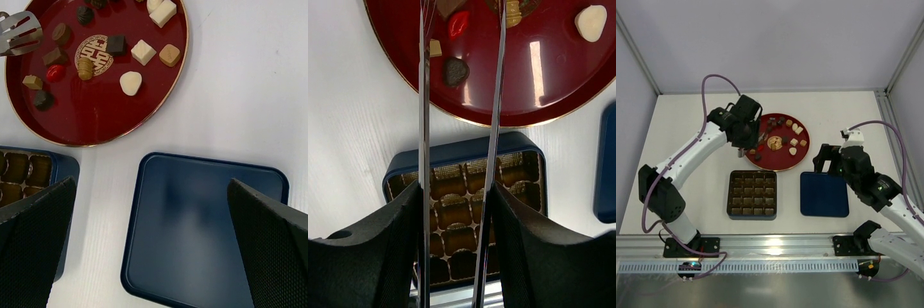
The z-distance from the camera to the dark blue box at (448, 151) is 0.29 metres.
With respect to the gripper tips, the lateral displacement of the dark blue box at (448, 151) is 0.01 metres left.
